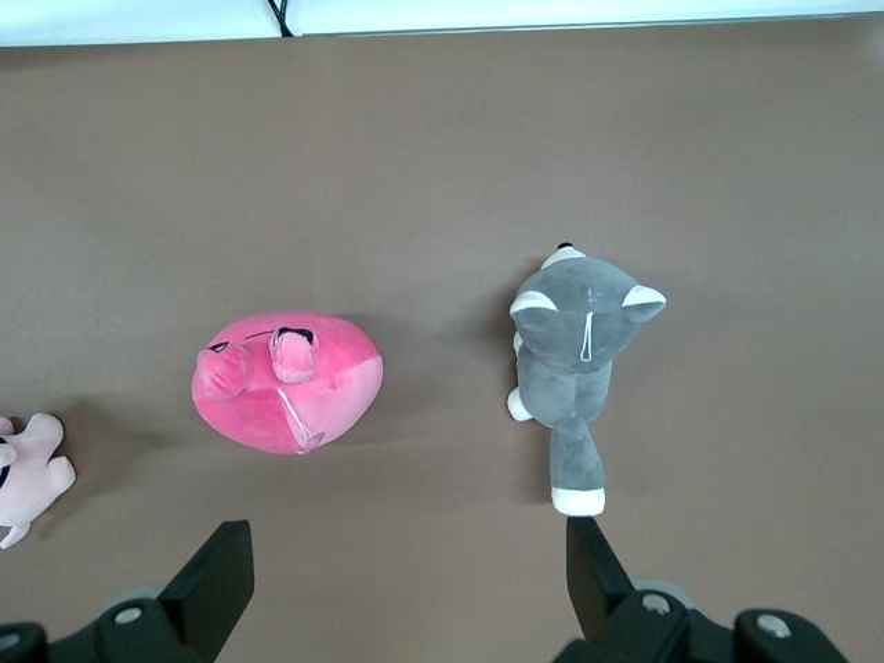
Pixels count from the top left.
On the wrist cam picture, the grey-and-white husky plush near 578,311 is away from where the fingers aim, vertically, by 4.3cm up.
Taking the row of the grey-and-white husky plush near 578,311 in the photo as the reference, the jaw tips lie below it.
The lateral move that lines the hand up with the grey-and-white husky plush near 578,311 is 13.2cm right.
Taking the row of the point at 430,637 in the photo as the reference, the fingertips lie above it.
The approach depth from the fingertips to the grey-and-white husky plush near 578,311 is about 32.0cm.
